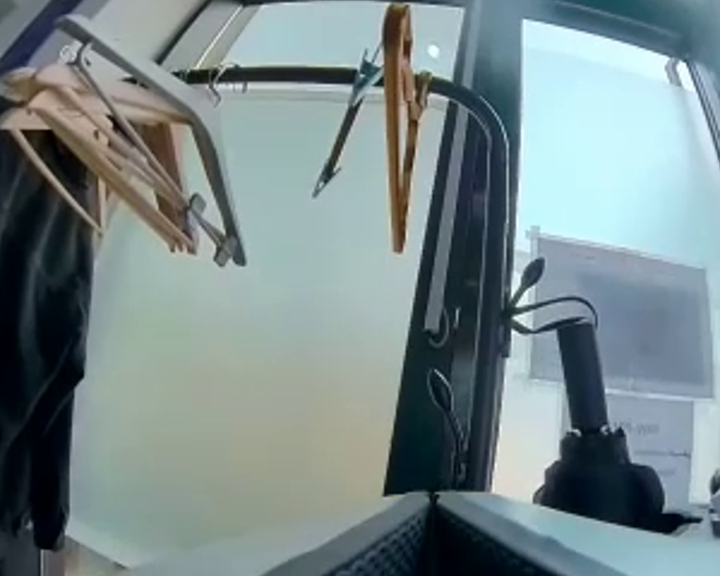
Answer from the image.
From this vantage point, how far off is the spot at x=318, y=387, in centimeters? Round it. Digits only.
64

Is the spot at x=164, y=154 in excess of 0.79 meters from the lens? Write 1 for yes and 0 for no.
0

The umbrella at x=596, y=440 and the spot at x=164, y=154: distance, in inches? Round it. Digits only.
25

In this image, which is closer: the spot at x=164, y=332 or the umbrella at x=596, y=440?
umbrella at x=596, y=440

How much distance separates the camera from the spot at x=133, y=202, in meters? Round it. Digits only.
0.49

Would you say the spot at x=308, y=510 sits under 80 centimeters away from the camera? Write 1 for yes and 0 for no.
1

